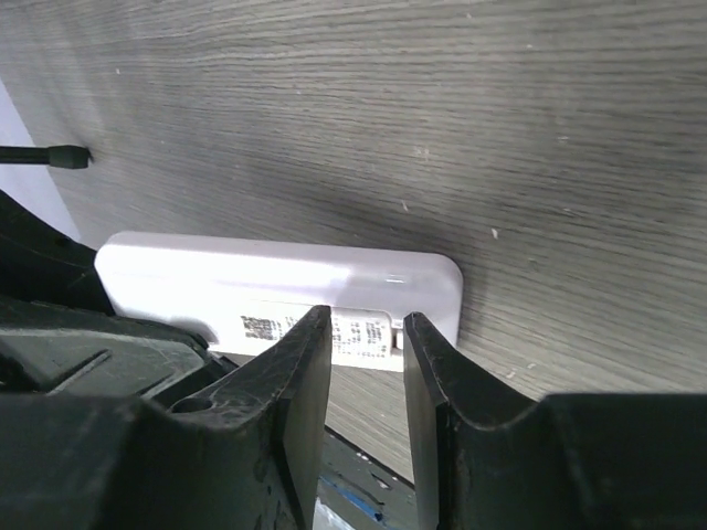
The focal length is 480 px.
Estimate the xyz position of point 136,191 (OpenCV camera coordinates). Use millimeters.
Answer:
(-154, -52, 346)

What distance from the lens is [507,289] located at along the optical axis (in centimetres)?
15.1

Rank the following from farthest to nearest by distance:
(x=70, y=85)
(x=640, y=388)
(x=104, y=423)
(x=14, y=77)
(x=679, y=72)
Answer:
(x=14, y=77) → (x=70, y=85) → (x=640, y=388) → (x=679, y=72) → (x=104, y=423)

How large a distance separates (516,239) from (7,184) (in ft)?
1.94

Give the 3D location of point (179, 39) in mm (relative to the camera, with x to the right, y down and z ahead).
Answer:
(-76, -100, 213)

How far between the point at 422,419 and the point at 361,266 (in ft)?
0.23

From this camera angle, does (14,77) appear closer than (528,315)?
No

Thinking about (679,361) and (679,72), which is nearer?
(679,72)

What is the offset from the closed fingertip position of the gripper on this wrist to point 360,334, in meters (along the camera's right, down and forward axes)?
(-0.002, 0.006, 0.011)

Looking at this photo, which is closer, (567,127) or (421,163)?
(567,127)

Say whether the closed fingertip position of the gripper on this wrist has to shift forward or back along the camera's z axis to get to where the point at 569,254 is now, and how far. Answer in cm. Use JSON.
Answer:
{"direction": "back", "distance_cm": 2.0}

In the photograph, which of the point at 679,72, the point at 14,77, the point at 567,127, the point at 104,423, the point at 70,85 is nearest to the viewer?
the point at 104,423

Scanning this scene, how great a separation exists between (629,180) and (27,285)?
9.07 inches

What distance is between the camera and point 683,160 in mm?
100

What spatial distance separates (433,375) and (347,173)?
0.11 m

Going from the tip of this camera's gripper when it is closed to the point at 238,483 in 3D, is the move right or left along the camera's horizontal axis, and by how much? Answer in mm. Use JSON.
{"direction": "left", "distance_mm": 17}

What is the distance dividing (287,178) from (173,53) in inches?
3.26

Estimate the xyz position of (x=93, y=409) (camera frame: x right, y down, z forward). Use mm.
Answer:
(-18, 10, 35)

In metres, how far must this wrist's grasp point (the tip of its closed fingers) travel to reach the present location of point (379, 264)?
0.02

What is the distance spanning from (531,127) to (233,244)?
0.338 ft

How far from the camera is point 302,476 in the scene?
91mm

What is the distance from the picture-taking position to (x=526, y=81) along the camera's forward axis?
116mm

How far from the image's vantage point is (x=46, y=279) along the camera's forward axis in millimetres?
207

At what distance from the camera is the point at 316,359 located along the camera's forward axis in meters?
0.11

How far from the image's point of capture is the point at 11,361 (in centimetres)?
18.8

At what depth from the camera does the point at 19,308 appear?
0.18 meters

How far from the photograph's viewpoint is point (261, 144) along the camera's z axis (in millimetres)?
208
